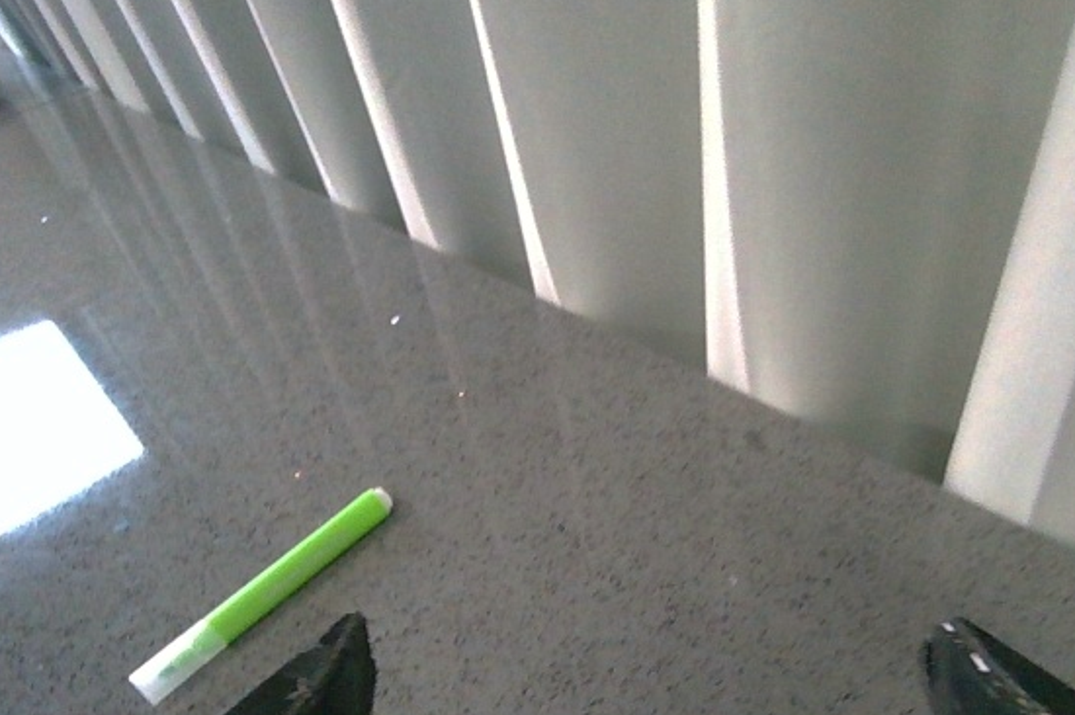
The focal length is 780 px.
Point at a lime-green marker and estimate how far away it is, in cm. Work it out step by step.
Pixel: (214, 631)
Edges: (141, 691), (385, 493)
Apparent span = √((385 − 141)² + (691 − 493)²) = 314 px
Physical span ≈ 13.2 cm
Depth = focal length × physical span / apparent span = 780 × 13.2 / 314 = 32.8 cm
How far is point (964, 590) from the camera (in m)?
0.301
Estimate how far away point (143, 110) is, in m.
1.004
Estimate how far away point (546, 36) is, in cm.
37.8
